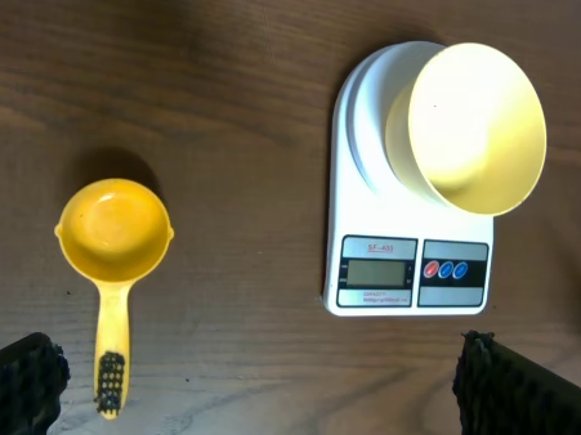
### Point <161, 142> is how far from the camera?
11.4 inches

### Give me the range from the camera to point <550, 382>.
2.9 inches

### Point <168, 294> is how far from the camera?
11.3 inches

